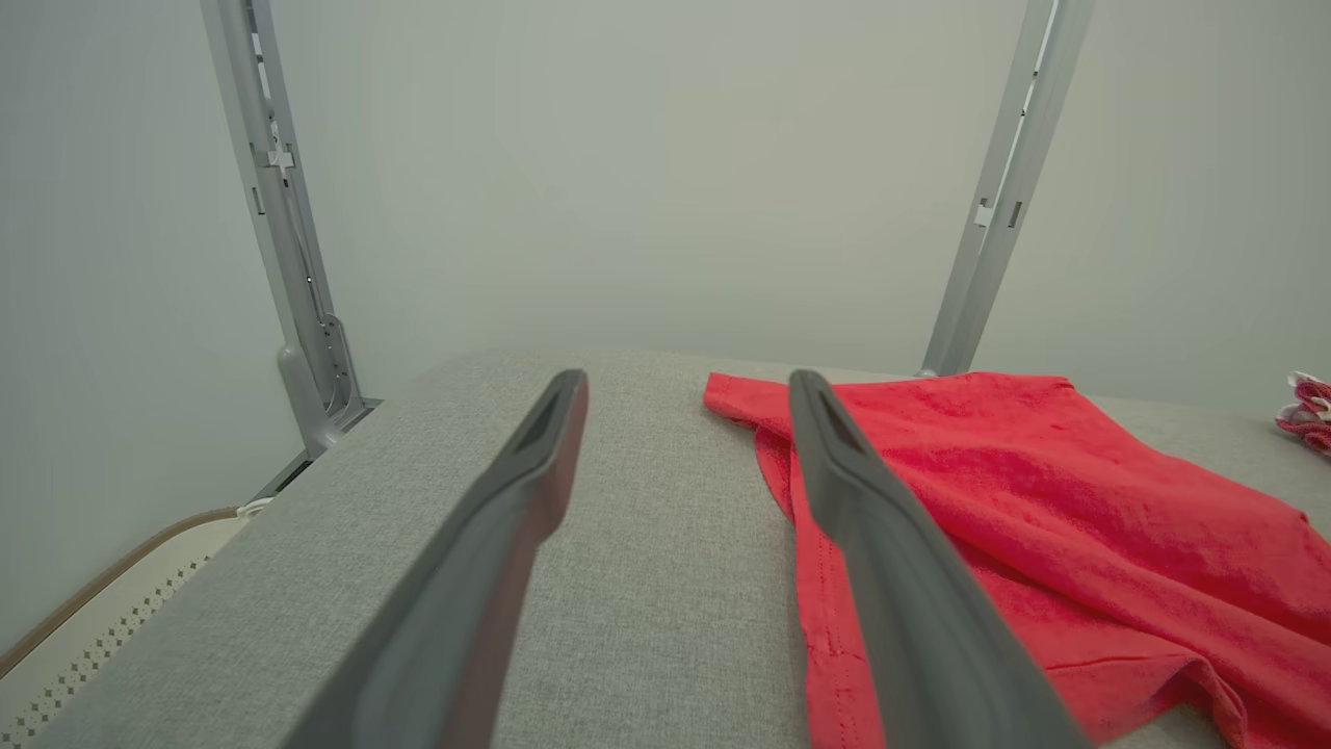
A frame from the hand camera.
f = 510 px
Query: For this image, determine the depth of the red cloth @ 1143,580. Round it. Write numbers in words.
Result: twenty-two centimetres
